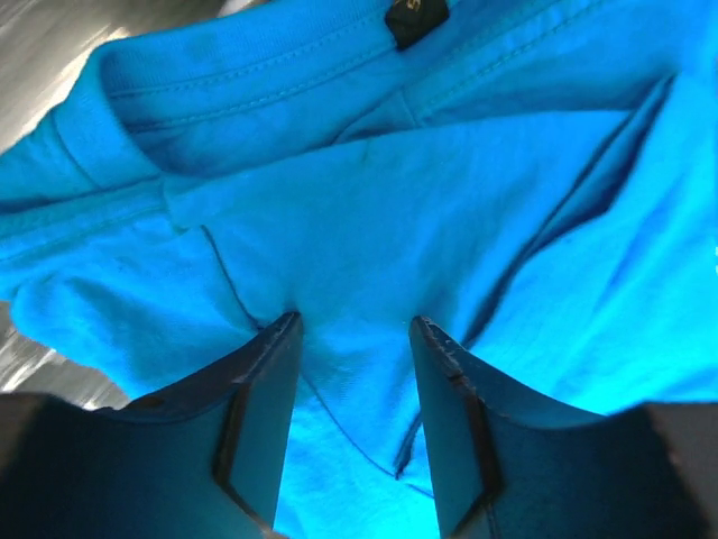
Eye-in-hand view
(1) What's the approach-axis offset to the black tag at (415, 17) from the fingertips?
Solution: 0.05 meters
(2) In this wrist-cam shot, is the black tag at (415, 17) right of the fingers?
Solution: Yes
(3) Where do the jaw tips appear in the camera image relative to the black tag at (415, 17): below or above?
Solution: Below
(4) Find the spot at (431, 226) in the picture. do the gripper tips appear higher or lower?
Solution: Lower
